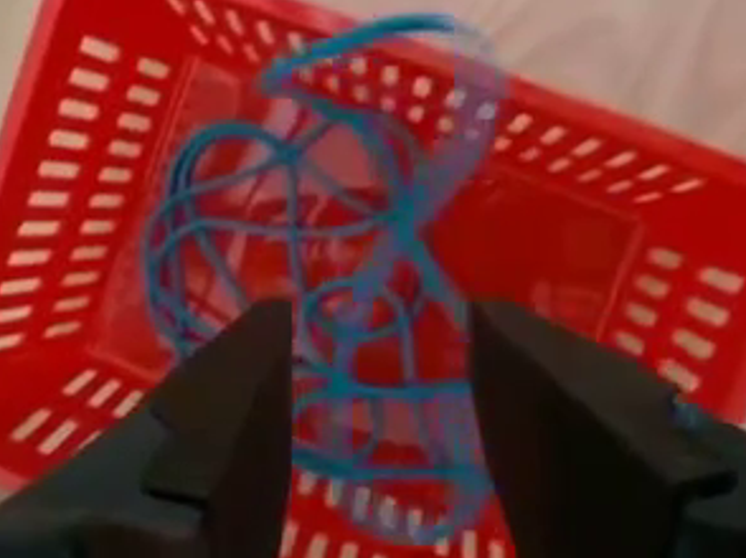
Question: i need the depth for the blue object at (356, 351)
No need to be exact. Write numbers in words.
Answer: twenty-one centimetres

